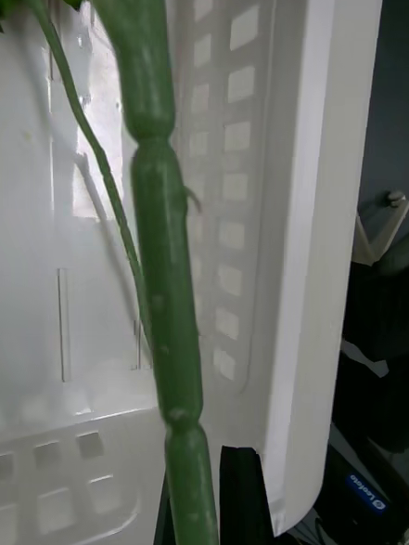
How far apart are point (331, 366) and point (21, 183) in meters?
0.207

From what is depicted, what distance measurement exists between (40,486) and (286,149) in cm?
21.6

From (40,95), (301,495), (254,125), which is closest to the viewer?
(254,125)

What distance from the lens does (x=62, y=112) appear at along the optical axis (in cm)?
20.4

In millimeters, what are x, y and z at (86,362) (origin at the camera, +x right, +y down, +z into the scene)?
(-77, 59, 237)

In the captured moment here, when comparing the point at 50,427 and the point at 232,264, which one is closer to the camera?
the point at 232,264

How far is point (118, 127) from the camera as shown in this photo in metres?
0.215

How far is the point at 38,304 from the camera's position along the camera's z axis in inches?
8.56

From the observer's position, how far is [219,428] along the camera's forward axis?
22.2 cm

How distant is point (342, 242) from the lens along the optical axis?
201 millimetres

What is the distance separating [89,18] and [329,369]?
0.785ft

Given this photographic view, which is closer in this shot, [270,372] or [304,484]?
[270,372]

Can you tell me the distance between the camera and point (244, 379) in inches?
7.78

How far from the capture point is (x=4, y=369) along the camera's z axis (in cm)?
21.6

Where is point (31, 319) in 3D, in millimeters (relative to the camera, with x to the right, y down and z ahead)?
(-103, 28, 218)

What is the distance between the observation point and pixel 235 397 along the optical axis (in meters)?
0.205

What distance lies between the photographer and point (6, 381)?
218 mm

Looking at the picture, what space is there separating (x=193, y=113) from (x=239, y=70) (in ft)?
0.149

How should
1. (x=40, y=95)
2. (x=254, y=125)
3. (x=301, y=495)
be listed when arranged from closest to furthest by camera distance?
1. (x=254, y=125)
2. (x=40, y=95)
3. (x=301, y=495)

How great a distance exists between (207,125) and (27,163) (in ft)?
0.336

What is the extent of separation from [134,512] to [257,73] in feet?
0.745

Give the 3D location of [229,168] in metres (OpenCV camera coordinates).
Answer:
(0.013, -0.056, 0.195)

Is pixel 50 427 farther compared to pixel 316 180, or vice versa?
pixel 50 427
